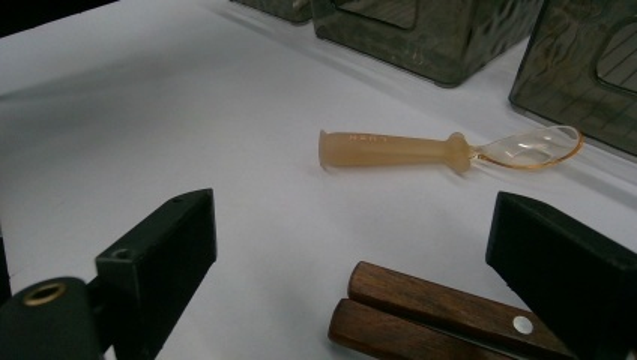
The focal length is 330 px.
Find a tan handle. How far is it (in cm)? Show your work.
Pixel: (347, 149)
Opposite edges: (319, 150), (469, 152)
Size in pixels = √((469 − 319)² + (152 − 150)²) = 150 px
True size ≈ 7.8 cm
Depth = focal length × true size ÷ size in pixels = 330 × 7.8 ÷ 150 = 17.2 cm
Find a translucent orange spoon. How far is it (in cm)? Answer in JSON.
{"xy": [540, 147], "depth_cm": 17.2}
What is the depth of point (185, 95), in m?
0.26
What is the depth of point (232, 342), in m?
0.13
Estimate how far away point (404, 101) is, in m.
0.22
